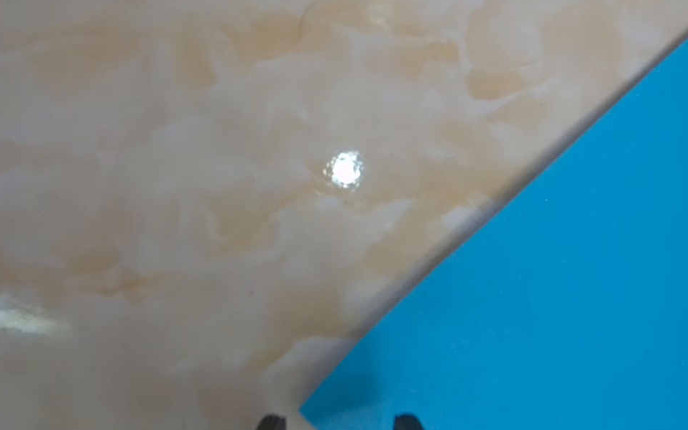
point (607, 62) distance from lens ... 11.2 cm
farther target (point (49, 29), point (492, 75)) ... point (492, 75)
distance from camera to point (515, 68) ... 10.6 cm
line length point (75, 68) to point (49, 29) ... 0.7 cm
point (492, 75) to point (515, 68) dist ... 0.6 cm
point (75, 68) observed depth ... 8.4 cm
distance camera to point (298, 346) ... 10.3 cm
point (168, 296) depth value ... 9.5 cm
